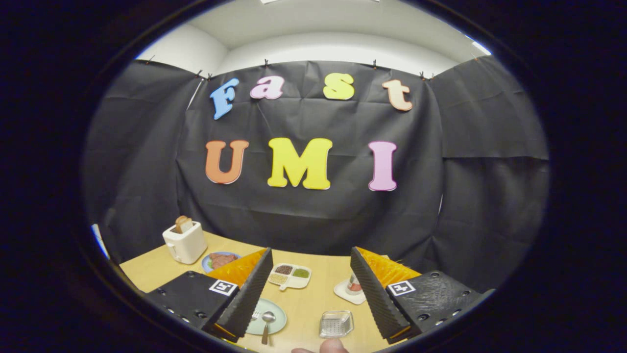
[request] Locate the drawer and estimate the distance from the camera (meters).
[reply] no drawer visible
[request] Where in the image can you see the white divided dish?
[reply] 289,275
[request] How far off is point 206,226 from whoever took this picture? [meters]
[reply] 0.815
